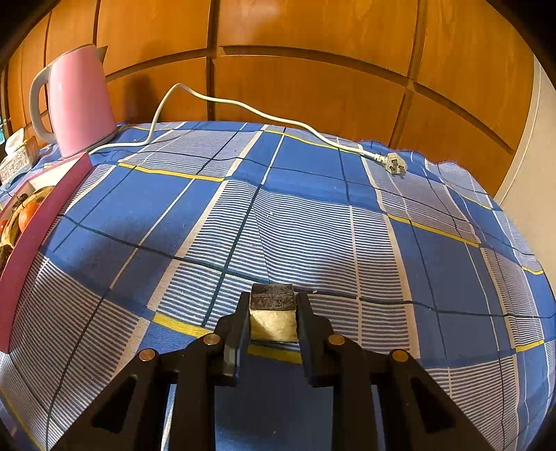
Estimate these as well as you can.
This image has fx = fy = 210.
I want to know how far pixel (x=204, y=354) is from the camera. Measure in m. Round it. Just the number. 0.07
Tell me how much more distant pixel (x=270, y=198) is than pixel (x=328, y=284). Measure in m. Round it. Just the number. 0.06
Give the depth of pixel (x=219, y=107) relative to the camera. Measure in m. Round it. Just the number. 0.37
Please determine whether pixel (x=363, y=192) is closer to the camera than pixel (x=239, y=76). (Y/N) Y
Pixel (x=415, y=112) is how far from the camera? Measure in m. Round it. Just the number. 0.29
